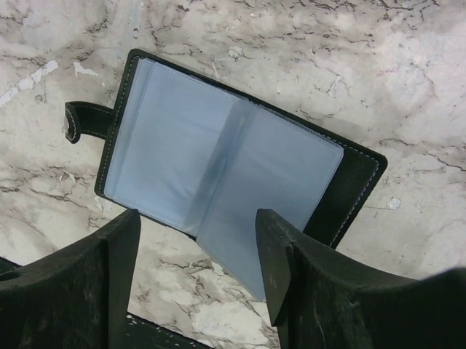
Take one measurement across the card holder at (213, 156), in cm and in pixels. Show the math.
Real size ≈ 15.4 cm
Edge pixels: (116, 99), (339, 239)
Size in the image = √((339 - 116)² + (239 - 99)²) = 263 px
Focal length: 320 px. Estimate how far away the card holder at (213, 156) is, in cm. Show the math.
Distance from the camera = focal length × real size / size in the image = 320 × 15.4 / 263 = 18.7 cm
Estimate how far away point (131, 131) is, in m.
0.196
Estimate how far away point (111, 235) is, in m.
0.106
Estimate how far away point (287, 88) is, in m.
0.180
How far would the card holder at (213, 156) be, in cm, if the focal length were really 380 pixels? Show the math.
Distance from the camera = focal length × real size / size in the image = 380 × 15.4 / 263 = 22.3 cm
